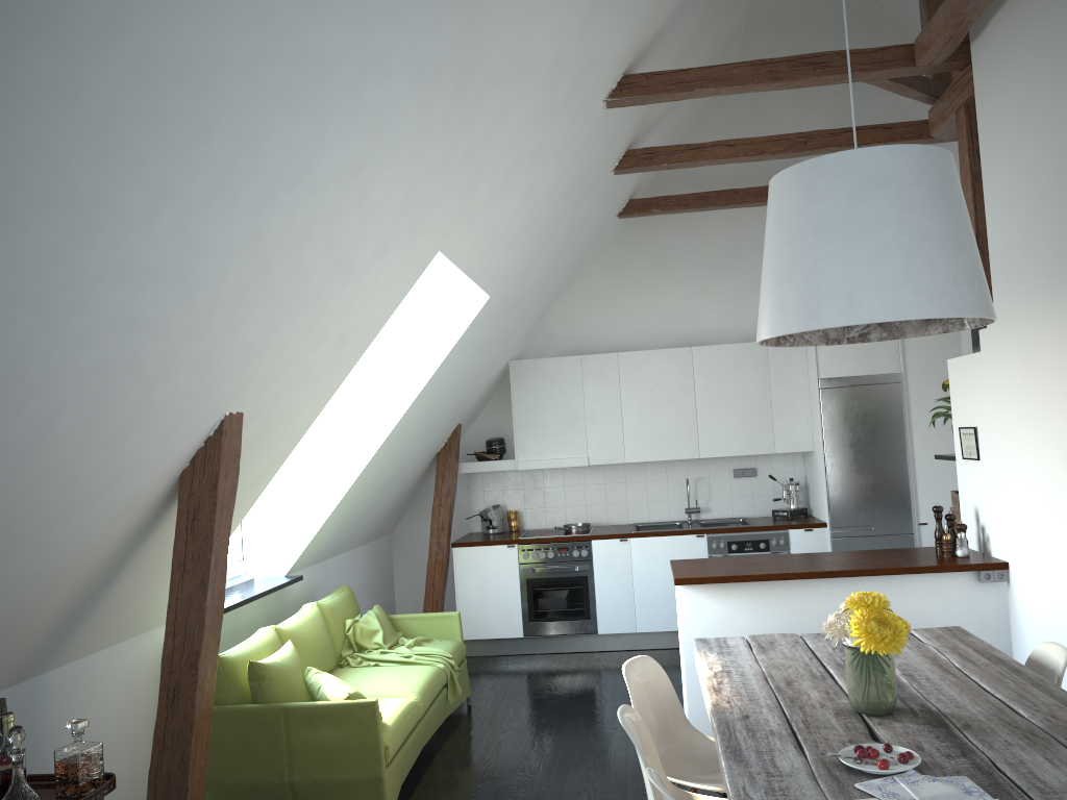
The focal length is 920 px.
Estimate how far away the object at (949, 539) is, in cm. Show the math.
Opposite edges: (951, 516), (950, 556)
Real size ≈ 21.7 cm
Apparent size = √((951 − 950)² + (556 − 516)²) = 40 px
Depth = focal length × real size / apparent size = 920 × 21.7 / 40 = 499.1 cm
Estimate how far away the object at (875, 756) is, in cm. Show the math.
Opposite edges: (840, 758), (920, 758)
Real size ≈ 21.1 cm
Apparent size = 920 − 840 = 80 px
Depth = focal length × real size / apparent size = 920 × 21.1 / 80 = 242.7 cm
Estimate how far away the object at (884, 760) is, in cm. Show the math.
Opposite edges: (837, 753), (920, 763)
Real size ≈ 21.8 cm
Apparent size = √((920 − 837)² + (763 − 753)²) = 84 px
Depth = focal length × real size / apparent size = 920 × 21.8 / 84 = 238.8 cm
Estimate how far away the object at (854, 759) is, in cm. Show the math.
Opposite edges: (819, 754), (890, 763)
Real size ≈ 18.6 cm
Apparent size = √((890 − 819)² + (763 − 754)²) = 72 px
Depth = focal length × real size / apparent size = 920 × 18.6 / 72 = 237.7 cm
